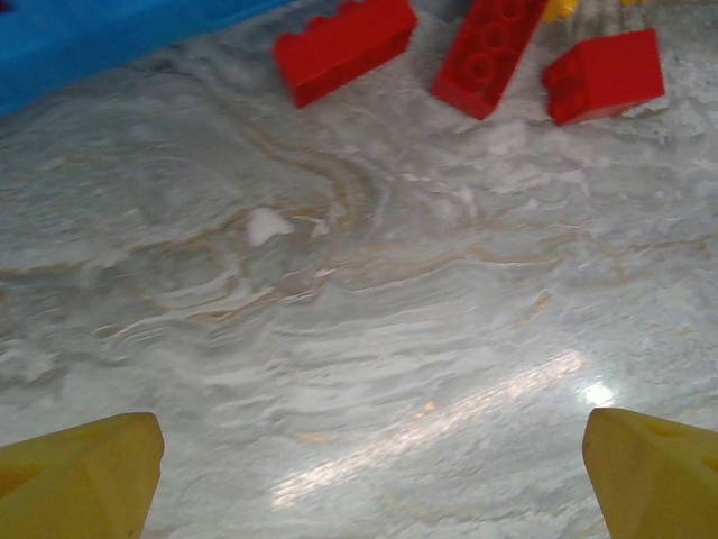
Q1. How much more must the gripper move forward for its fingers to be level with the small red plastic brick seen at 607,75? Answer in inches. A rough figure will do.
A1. 6in

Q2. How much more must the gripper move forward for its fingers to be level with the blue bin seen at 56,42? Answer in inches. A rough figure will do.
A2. 4in

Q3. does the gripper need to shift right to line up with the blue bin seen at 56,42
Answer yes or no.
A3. no

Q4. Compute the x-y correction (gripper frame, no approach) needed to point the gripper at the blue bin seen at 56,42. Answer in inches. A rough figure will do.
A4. left: 5in; up: 3in

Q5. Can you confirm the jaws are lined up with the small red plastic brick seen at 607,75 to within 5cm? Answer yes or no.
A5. no

